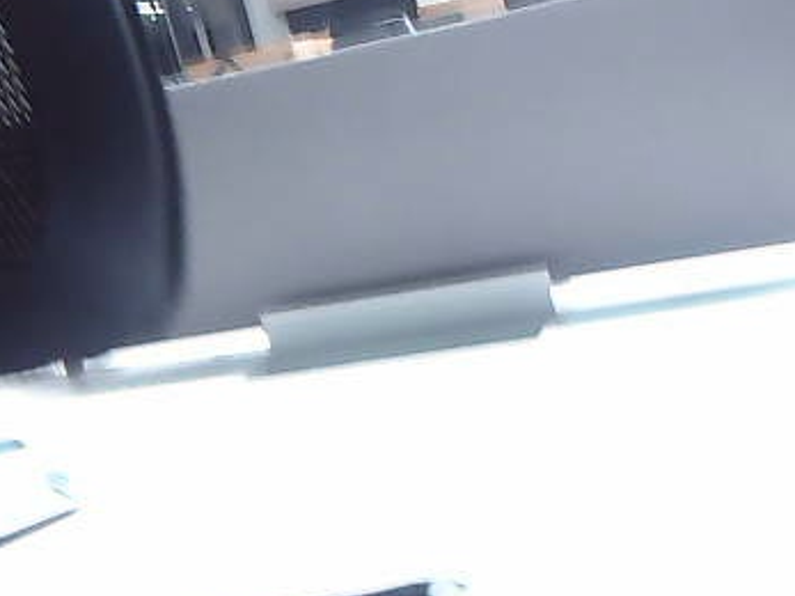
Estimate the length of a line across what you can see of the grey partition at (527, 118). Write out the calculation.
True size ≈ 29.5 cm
Edges: (510, 15), (552, 268)
Size in pixels = √((552 − 510)² + (268 − 15)²) = 256 px
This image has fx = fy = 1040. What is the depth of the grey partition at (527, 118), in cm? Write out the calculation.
Distance from the camera = focal length × true size / size in pixels = 1040 × 29.5 / 256 = 119.8 cm
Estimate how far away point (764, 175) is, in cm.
114.5
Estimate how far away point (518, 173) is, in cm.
119.8
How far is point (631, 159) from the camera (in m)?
1.167
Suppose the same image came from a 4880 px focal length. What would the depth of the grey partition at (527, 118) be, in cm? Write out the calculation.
Distance from the camera = focal length × true size / size in pixels = 4880 × 29.5 / 256 = 562.3 cm
